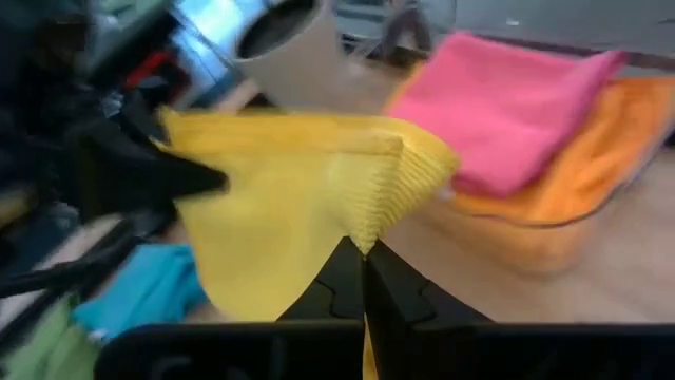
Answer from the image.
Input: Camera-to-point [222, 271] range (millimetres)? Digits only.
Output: 195
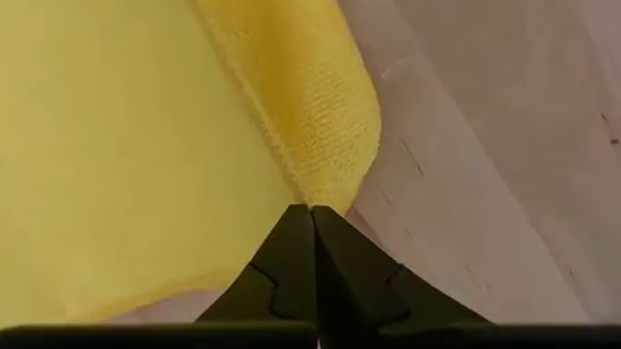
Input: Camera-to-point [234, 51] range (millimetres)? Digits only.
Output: 154
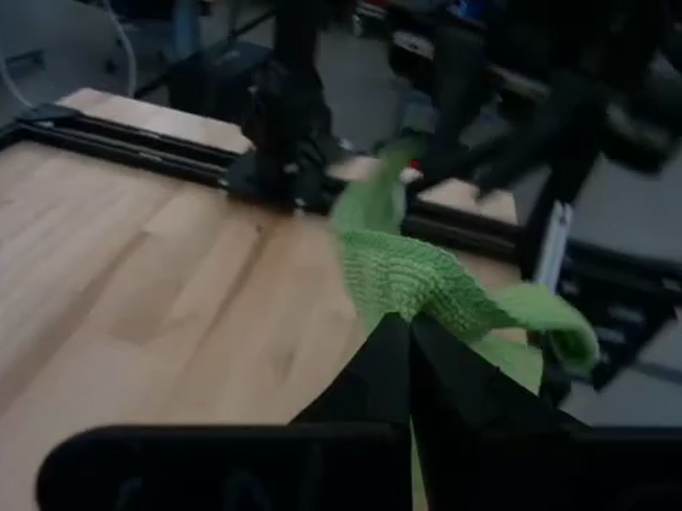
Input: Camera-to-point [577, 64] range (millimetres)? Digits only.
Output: 242
